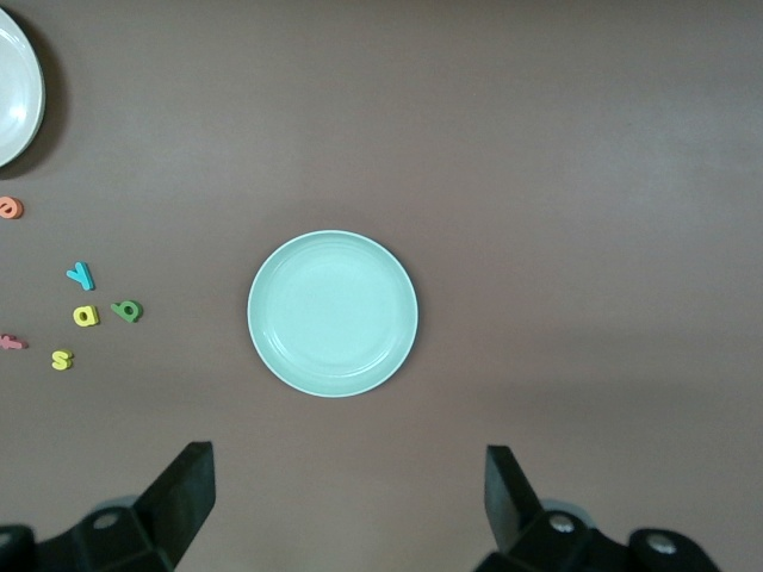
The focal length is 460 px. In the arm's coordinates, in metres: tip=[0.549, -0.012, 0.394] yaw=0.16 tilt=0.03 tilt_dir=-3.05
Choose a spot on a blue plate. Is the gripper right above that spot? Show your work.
Blue plate: pixel (332, 312)
Going straight down, the gripper lands at: (383, 300)
Offset right in the picture ≈ -0.062 m
Offset up in the picture ≈ -0.014 m
Picture right, in the arm's axes = (cos(yaw), sin(yaw)) = (cos(0.16), sin(0.16)) = (0.987, 0.159)
Picture up, in the arm's axes = (-sin(yaw), cos(yaw)) = (-0.159, 0.987)
Move = offset right × picture right + offset up × picture up = -0.062 × (0.987, 0.159) + (-0.014) × (-0.159, 0.987) = (-0.059, -0.024) m
New position = tip + move = (0.549, -0.012) + (-0.059, -0.024) = (0.490, -0.036) m
Length of the move = √((-0.059)² + (-0.024)²) = 0.064 m
Lined up (within 0.02 m)? 0.064 ≥ 0.02, so no
